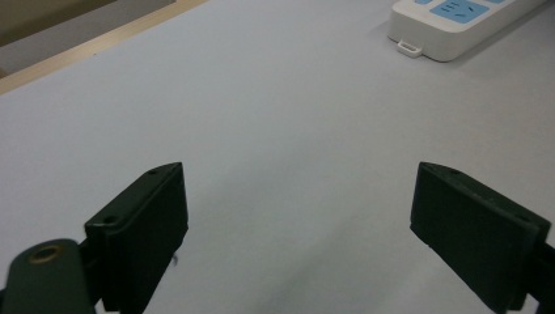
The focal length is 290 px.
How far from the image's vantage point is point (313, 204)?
0.581 ft

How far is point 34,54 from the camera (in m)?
1.548

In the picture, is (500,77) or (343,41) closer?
(500,77)

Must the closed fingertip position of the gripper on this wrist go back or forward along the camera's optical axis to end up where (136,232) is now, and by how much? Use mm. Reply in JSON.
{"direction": "back", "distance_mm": 46}

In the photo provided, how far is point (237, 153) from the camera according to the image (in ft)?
0.693

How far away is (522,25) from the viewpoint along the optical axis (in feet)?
0.859

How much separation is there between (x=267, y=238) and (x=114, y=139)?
0.163m

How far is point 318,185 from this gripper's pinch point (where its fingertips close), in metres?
0.075

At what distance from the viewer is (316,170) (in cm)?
19.3

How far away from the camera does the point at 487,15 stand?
22.8 cm

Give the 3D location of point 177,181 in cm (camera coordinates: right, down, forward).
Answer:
(-3.2, 0.8, 9.1)

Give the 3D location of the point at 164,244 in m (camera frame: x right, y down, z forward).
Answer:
(-0.033, 0.025, 0.081)

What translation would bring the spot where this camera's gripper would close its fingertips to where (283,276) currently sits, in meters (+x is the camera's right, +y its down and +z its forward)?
(-0.007, 0.057, 0.039)

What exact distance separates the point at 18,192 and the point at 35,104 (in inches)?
4.75

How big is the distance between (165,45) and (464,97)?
0.308 meters

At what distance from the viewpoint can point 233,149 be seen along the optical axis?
21.4 centimetres

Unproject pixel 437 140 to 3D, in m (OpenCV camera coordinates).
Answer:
(0.110, -0.011, 0.194)

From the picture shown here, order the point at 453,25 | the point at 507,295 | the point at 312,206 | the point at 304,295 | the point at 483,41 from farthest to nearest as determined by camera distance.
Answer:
the point at 483,41 > the point at 453,25 > the point at 312,206 > the point at 304,295 > the point at 507,295

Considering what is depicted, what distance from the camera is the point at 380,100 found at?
0.743ft

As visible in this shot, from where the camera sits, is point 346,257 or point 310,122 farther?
point 310,122

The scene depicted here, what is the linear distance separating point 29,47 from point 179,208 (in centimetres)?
213.8

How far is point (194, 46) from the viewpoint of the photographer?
0.318 metres

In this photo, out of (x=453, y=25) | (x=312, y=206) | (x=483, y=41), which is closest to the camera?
(x=312, y=206)

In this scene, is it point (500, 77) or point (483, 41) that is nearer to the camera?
point (500, 77)

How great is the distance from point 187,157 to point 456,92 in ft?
0.702

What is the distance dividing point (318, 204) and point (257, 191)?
0.136ft

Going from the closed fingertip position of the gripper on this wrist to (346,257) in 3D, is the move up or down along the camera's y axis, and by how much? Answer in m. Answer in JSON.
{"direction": "down", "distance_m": 0.047}
